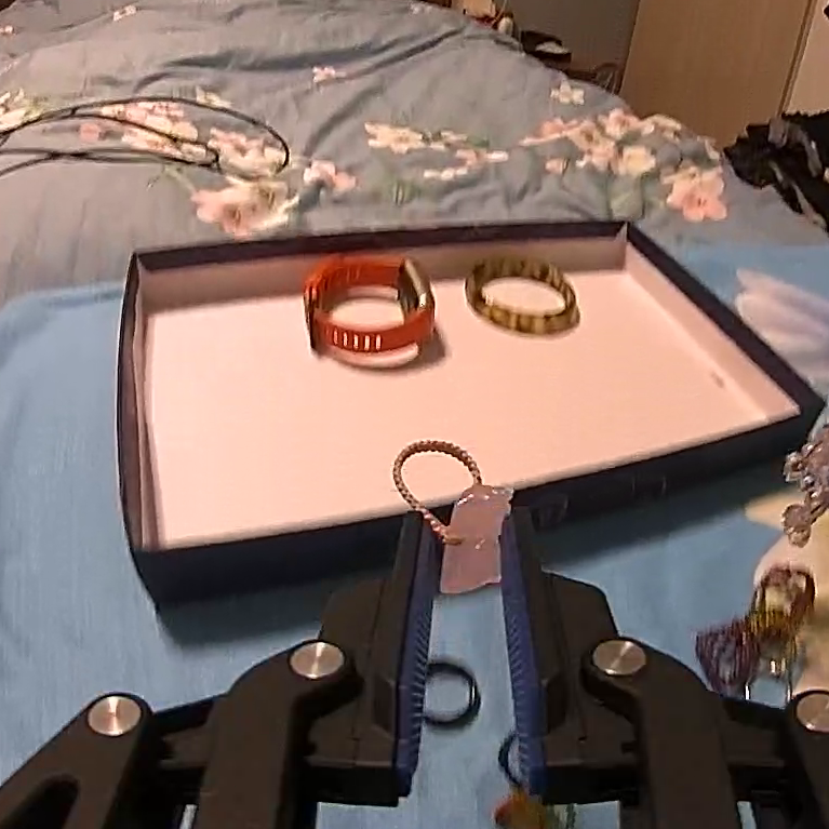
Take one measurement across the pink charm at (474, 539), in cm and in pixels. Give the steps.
Physical span ≈ 2.3 cm
Edges: (467, 591), (483, 485)
Apparent span = √((483 − 467)² + (591 − 485)²) = 107 px
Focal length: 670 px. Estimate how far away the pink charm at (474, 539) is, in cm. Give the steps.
Depth = focal length × physical span / apparent span = 670 × 2.3 / 107 = 14.4 cm
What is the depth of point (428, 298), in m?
0.31
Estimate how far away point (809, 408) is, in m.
0.28
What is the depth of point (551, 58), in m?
2.18
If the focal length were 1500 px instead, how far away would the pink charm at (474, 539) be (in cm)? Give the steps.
Depth = focal length × physical span / apparent span = 1500 × 2.3 / 107 = 32.2 cm
